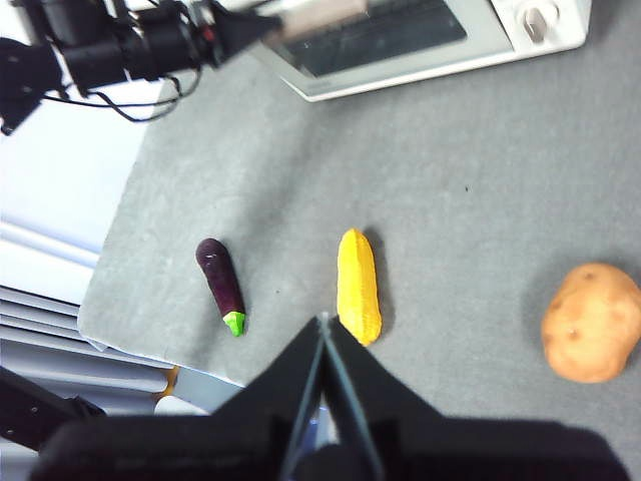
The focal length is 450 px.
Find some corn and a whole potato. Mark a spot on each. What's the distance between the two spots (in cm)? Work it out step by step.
Corn: pixel (360, 286), depth ≈ 48.4 cm
Whole potato: pixel (591, 323), depth ≈ 32.9 cm
Difference across the image ≈ 15.7 cm
Depth difference = 48.4 − 32.9 = 15.5 cm
Distance = √(difference across the image² + depth difference²) = √(15.7² + 15.5²) = 22.1 cm
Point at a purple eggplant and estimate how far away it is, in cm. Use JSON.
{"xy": [221, 284], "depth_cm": 63.3}
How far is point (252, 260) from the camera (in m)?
0.66
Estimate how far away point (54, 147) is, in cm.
140.1
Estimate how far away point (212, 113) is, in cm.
86.7
